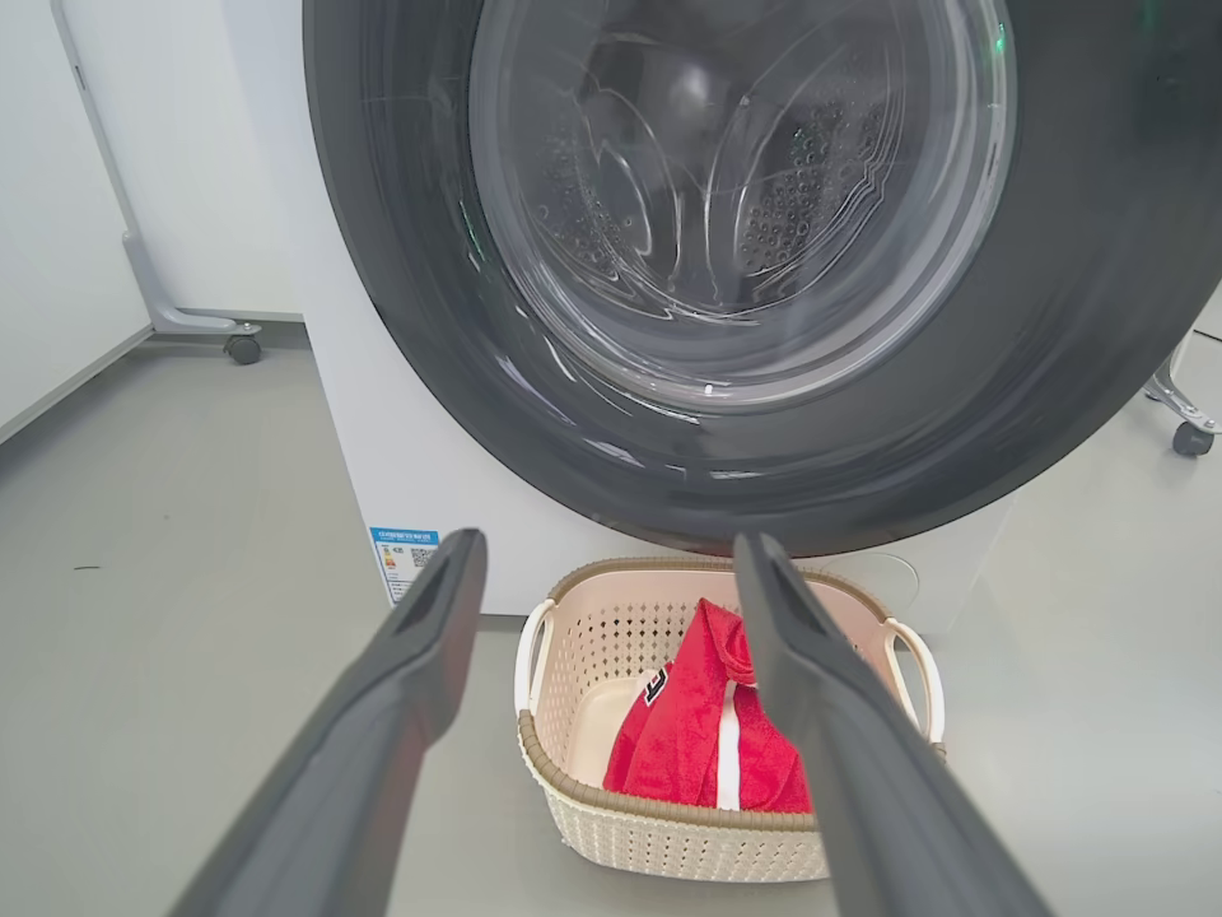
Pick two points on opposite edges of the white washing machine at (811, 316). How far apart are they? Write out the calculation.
Real span ≈ 53.1 cm
Endpoints: (306, 316), (1194, 316)
Span in the image = 1194 − 306 = 888 px
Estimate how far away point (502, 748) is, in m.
0.556
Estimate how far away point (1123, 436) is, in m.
1.043
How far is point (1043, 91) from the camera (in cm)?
32.0
